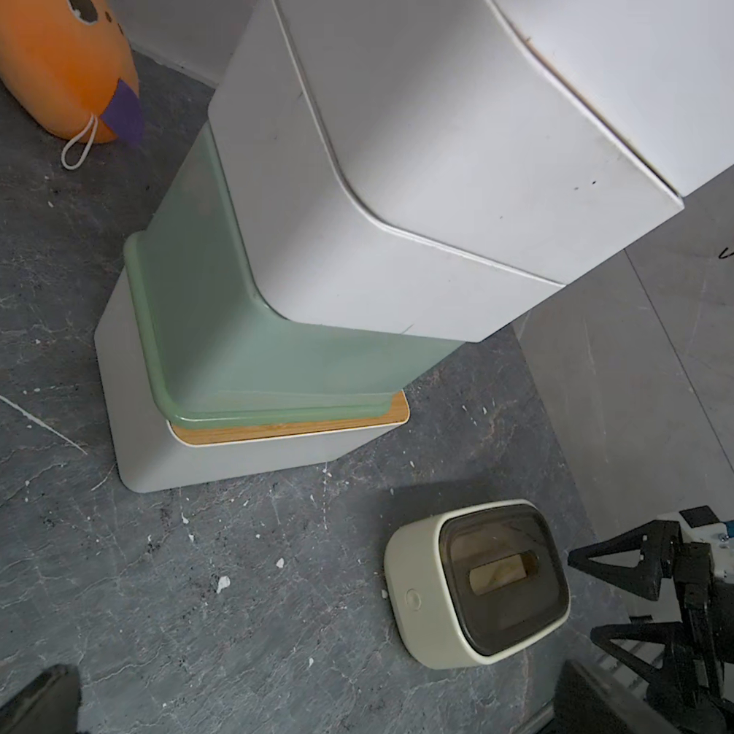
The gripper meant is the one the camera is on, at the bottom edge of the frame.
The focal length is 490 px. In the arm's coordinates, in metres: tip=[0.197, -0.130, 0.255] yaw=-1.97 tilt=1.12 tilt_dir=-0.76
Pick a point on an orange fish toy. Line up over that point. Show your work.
Orange fish toy: pixel (58, 68)
Where the gripper would land: (54, 719)
Gap right in the picture ≈ -0.109 m
Gap up in the picture ≈ 0.369 m
Picture right, in the arm's axes = (cos(yaw), sin(yaw)) = (cos(-1.97), sin(-1.97)) = (-0.389, -0.921)
Picture up, in the arm's axes = (-sin(yaw), cos(yaw)) = (0.921, -0.389)
Move = gap right * picture right + gap up * picture up = -0.109 * (-0.389, -0.921) + 0.369 * (0.921, -0.389) = (0.382, -0.043) m
New position = tip + move = (0.197, -0.130) + (0.382, -0.043) = (0.579, -0.173) m
Distance to move = sqrt(0.382^2 + (-0.043)^2) = 0.384 m
Lined up before moving (within 0.02 m)? 0.384 >= 0.02, so no
